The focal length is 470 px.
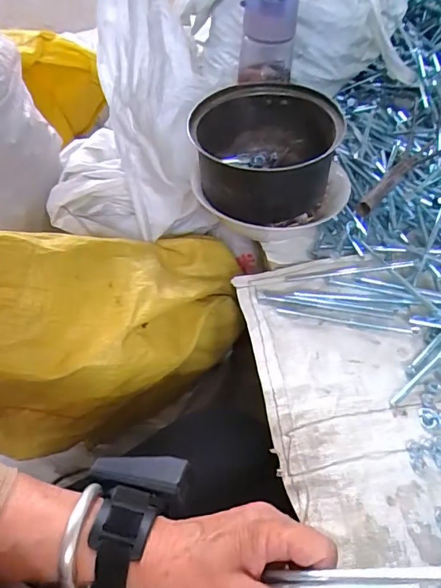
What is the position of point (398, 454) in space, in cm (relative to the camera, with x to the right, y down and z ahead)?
(15.3, 13.7, 39.9)

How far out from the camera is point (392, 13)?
0.87m

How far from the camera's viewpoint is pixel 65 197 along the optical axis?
589mm

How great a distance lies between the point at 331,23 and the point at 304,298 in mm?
458

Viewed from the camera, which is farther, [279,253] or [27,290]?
[279,253]

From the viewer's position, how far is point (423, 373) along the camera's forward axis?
17.95 inches

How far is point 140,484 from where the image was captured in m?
0.33

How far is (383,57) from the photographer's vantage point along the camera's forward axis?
866 mm

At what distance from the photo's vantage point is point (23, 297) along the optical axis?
1.469 feet

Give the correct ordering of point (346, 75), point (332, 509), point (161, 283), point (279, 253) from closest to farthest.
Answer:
point (332, 509) → point (161, 283) → point (279, 253) → point (346, 75)

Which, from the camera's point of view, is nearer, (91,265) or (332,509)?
(332,509)

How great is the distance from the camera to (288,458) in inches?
15.59

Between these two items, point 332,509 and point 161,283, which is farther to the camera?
point 161,283

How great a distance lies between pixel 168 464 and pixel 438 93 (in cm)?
80.5

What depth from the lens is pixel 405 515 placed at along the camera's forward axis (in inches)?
14.42

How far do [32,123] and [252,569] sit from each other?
53.4cm

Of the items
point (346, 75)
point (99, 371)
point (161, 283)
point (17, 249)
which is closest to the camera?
point (17, 249)

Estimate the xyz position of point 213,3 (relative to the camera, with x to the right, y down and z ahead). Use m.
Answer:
(-0.012, -0.506, 0.812)

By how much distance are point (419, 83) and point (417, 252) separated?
468 mm

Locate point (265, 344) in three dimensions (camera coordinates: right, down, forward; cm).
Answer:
(4.5, 5.0, 45.8)

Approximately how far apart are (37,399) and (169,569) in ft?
0.90

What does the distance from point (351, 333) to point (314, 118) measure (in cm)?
30.4

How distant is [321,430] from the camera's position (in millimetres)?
401
